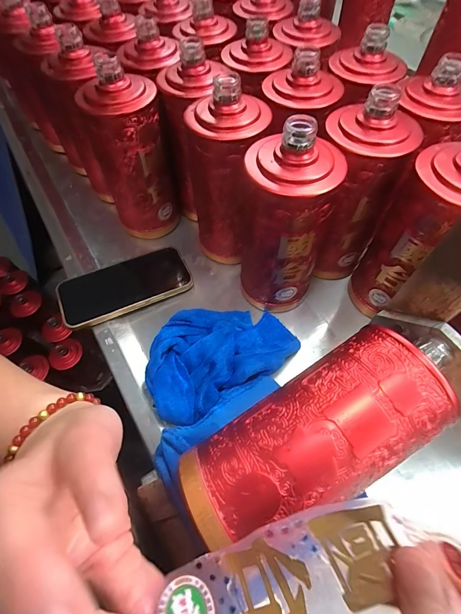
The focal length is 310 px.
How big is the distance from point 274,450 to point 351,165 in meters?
0.246

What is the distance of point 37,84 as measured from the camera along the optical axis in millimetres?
473

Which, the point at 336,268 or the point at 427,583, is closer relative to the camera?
the point at 427,583

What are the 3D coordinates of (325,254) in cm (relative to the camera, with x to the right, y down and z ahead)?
(11.2, -6.2, 37.4)

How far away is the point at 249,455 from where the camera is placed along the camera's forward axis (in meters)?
0.193

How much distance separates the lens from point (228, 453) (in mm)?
200

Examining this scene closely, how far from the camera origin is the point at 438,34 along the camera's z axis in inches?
17.84

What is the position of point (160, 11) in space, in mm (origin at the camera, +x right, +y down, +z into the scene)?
(-104, -440, 469)

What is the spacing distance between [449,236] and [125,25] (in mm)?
499

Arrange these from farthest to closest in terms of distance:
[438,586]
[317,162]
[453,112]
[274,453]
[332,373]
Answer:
[453,112] → [317,162] → [332,373] → [274,453] → [438,586]

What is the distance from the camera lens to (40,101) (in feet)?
1.692

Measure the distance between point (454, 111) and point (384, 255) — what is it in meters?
0.155

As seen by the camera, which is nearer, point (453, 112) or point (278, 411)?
point (278, 411)

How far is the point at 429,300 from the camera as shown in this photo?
23.6cm

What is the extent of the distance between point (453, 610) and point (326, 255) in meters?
0.322

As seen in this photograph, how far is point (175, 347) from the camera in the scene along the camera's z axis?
0.327m

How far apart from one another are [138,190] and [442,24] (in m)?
0.487

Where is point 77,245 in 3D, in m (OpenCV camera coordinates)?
(-0.216, -0.087, 0.445)

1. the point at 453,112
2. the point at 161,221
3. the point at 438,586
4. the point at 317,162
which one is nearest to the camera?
the point at 438,586

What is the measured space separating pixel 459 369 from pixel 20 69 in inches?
25.63

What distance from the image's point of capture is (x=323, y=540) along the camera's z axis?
0.387 ft

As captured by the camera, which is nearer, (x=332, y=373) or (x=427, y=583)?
(x=427, y=583)

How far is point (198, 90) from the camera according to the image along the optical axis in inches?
13.25
